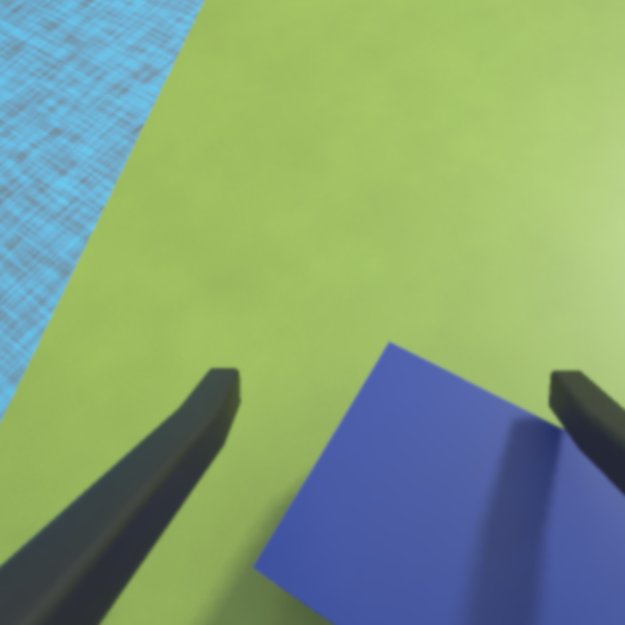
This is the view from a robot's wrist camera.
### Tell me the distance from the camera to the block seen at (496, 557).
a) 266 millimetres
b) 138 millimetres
b

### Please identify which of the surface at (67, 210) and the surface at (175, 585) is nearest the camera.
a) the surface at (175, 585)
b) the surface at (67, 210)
a

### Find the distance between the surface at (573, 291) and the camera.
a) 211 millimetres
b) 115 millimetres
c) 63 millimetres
a

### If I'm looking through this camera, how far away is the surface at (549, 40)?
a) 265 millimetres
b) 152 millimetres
a

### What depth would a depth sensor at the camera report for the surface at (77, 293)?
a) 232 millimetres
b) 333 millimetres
a

